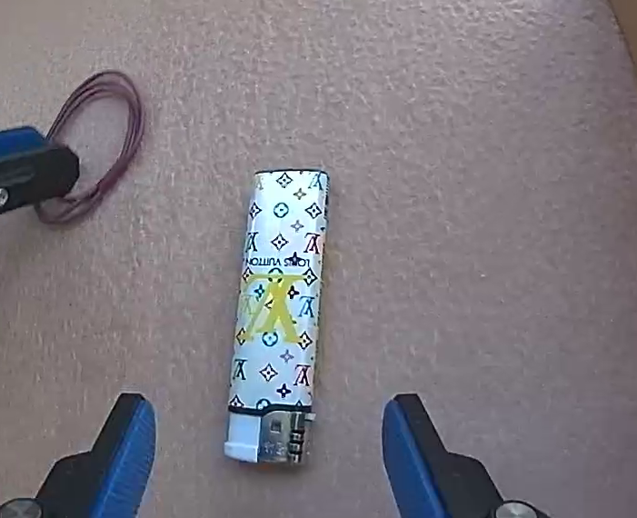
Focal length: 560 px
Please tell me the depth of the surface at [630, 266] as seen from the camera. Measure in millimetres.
137
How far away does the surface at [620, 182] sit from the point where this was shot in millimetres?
143
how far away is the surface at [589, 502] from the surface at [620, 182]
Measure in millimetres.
88
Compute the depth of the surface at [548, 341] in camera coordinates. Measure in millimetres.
139
